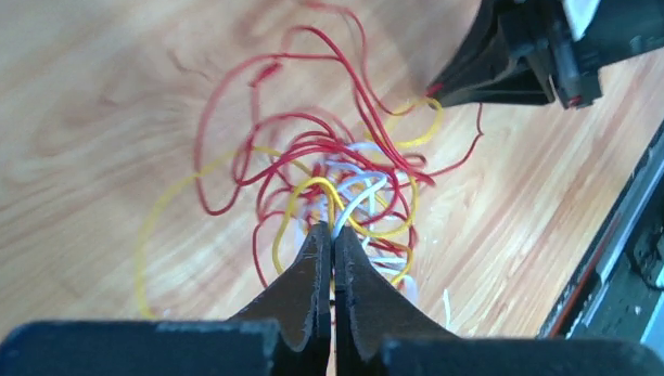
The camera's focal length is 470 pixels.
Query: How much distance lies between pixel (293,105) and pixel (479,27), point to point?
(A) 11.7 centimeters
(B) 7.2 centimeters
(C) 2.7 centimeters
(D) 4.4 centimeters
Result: A
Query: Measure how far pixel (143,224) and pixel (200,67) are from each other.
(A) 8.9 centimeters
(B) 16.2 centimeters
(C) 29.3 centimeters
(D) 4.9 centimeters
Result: A
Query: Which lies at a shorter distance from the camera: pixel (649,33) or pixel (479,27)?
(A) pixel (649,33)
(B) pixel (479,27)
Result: A
